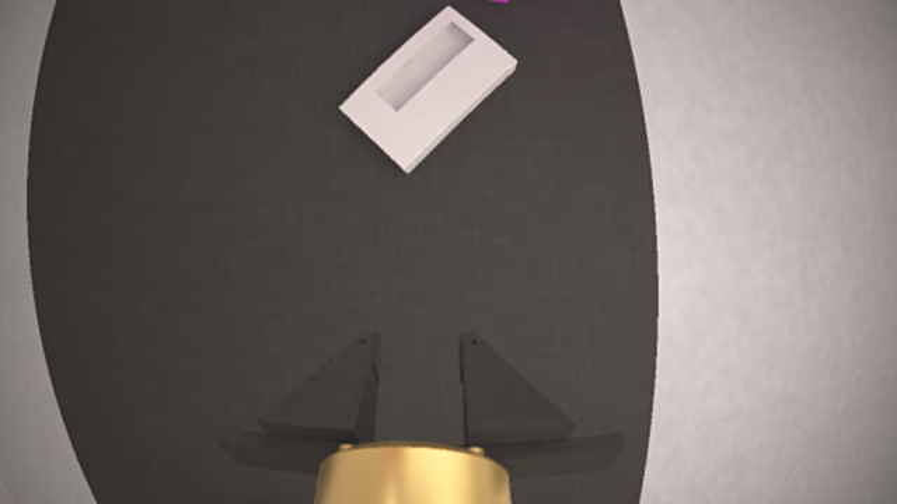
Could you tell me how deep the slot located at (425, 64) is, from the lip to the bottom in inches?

about 0.4 in

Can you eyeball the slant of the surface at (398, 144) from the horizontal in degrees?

about 0 deg

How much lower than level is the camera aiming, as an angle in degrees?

about 85 deg

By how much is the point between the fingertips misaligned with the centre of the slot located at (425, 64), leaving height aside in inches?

about 6.8 in

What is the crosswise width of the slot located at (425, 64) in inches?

about 1.0 in

